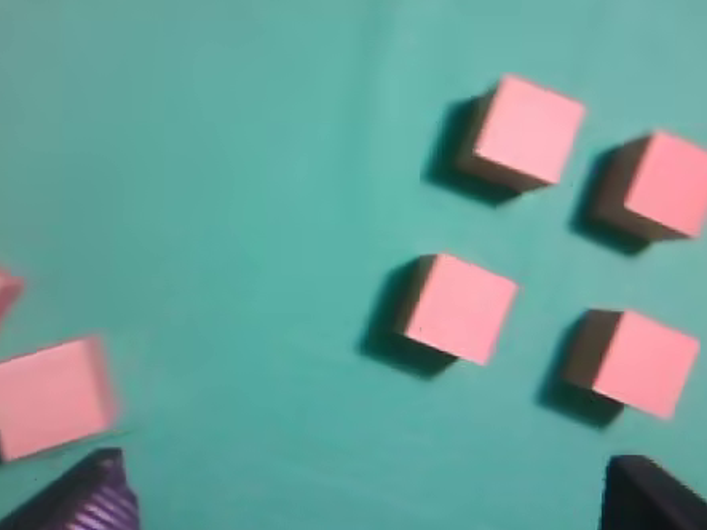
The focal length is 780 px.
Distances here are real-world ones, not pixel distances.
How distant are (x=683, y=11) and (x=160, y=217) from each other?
0.214m

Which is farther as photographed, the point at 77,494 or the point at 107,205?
the point at 107,205

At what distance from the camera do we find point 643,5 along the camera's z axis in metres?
0.302

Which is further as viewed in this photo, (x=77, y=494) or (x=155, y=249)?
(x=155, y=249)

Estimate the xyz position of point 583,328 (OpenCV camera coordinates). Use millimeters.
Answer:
(87, 24, 293)

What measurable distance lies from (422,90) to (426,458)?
137 mm

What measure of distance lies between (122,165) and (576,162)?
168mm

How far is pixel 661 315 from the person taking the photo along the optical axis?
300 mm

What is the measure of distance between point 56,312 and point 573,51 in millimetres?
212

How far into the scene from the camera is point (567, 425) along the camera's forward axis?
0.294 metres

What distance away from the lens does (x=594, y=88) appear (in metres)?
0.299

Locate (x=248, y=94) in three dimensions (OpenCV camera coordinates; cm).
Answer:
(-3.8, -6.1, 28.5)

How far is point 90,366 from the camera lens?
0.242 metres

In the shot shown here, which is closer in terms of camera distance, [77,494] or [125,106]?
[77,494]

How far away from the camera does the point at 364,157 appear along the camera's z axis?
28.8 centimetres

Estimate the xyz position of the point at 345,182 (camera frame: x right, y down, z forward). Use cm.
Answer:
(-0.3, -3.0, 28.8)

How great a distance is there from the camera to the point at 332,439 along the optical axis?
0.284 meters

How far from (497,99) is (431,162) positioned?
37 mm

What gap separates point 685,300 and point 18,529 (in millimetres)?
270

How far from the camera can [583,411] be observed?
0.967 ft

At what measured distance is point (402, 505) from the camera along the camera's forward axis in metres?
0.286
